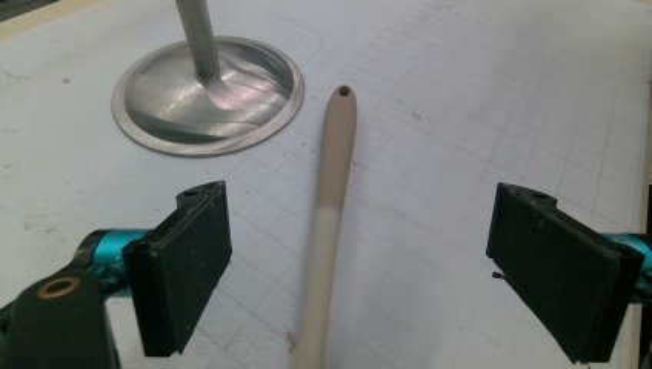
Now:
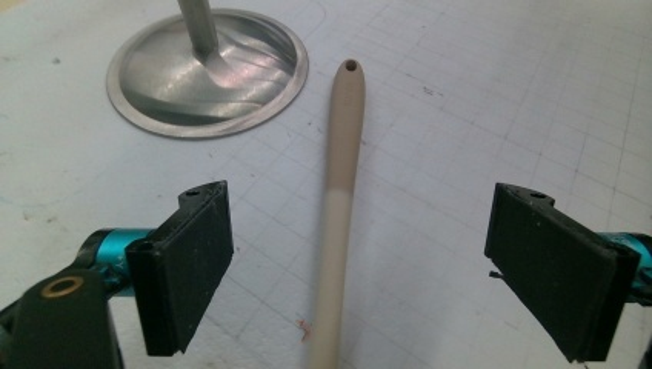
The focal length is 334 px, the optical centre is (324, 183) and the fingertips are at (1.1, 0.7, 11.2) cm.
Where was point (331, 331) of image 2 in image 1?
[317, 340]
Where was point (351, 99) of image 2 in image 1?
[343, 122]
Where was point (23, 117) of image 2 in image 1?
[31, 132]
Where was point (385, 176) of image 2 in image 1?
[374, 195]
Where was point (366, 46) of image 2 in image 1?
[360, 74]
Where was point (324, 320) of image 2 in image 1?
[310, 330]
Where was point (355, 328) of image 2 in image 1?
[341, 341]
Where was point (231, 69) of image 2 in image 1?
[231, 92]
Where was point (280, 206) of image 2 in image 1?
[272, 222]
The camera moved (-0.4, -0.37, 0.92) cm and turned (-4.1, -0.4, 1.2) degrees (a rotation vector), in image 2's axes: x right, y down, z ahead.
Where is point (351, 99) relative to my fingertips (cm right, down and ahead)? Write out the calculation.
In image 1: (343, 122)
Lens distortion: small
Without the rotation = (343, 122) rotated by (4.1, 0.4, -1.2) degrees = (344, 96)
Parallax in x = 344 - 351 = -7 px, too small to triangulate
Depth: about 22.8 cm
Right of the camera = (x - centre x) * depth / focal length = (351 - 324) * 22.8 / 334 = 1.8 cm
Down from the camera = (y - centre y) * depth / focal length = (99 - 183) * 22.8 / 334 = -5.7 cm
From the fingertips = (right, down, depth) - fingertips = (1.8, -5.7, 22.8) - (1.1, 0.7, 11.2) = (0.7, -6.4, 11.6) cm
Would the fingertips close on that exact spot? no
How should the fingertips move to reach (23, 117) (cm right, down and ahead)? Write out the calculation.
In image 1: (31, 132)
Lens distortion: small
Without the rotation = (31, 132) rotated by (4.1, 0.4, -1.2) degrees = (30, 114)
Parallax in x = 30 - 23 = 7 px, too small to triangulate
Depth: about 22.1 cm
Right of the camera: about -20.1 cm
Down from the camera: about -4.4 cm
From the fingertips = (right, down, depth) - fingertips = (-20.1, -4.4, 22.1) - (1.1, 0.7, 11.2) = (-21.2, -5.1, 10.9) cm
Would the fingertips close on that exact spot? no
